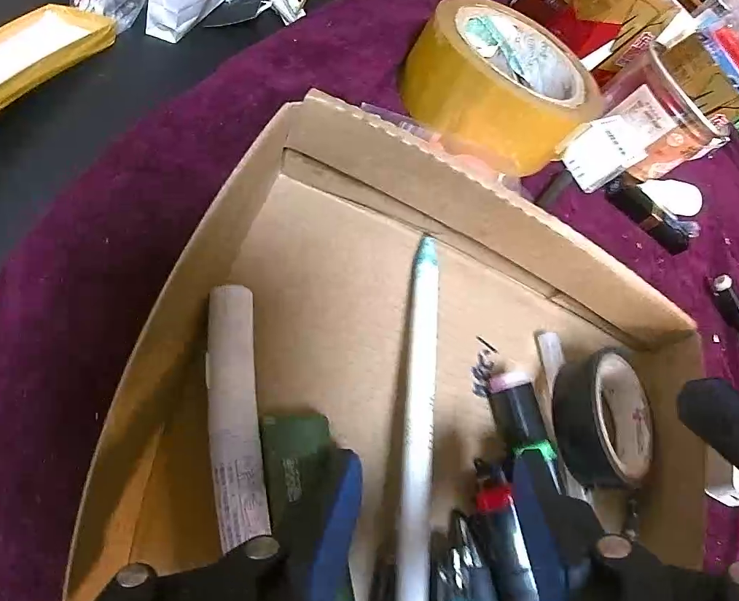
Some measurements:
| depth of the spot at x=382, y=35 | 232 mm |
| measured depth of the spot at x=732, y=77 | 182 mm |
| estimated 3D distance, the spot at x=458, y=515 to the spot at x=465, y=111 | 176 mm |
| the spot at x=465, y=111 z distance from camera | 199 mm |
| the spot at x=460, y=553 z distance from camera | 121 mm |
